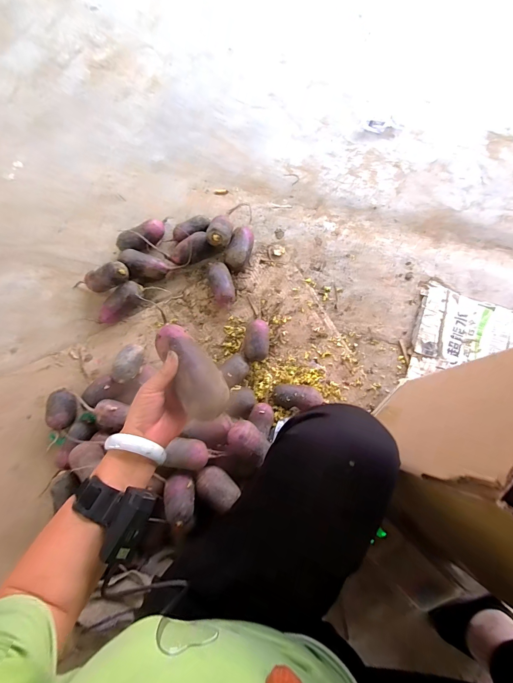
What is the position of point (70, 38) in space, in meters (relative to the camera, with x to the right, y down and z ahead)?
(-0.632, -1.031, 1.060)

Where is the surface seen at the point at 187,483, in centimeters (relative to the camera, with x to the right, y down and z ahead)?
(-13.4, 27.5, 60.3)

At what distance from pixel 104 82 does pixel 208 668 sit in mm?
1416

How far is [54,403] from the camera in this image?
2.328 feet

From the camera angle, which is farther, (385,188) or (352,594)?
(385,188)

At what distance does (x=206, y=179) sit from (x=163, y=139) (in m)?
0.200

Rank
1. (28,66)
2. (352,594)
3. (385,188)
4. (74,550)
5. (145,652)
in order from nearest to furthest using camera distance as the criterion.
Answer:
(145,652) < (74,550) < (352,594) < (385,188) < (28,66)

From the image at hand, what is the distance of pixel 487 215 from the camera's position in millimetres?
875

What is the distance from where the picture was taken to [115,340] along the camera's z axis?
807 mm

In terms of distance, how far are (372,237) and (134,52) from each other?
1.030 metres

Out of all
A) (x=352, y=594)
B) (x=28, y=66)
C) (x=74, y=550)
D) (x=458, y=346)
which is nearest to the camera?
(x=74, y=550)

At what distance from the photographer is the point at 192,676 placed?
0.205m

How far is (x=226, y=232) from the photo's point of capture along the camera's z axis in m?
0.773

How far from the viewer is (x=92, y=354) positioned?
799 millimetres

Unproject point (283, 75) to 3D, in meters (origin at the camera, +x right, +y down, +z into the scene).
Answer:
(0.089, -0.873, 1.023)

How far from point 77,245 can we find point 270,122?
685 mm

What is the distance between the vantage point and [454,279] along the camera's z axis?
0.826 m

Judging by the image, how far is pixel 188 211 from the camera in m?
0.916

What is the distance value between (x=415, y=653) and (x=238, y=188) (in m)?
1.138

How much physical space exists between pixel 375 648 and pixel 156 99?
151.5 centimetres

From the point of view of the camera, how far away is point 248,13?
3.563 ft

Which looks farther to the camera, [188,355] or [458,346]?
[458,346]
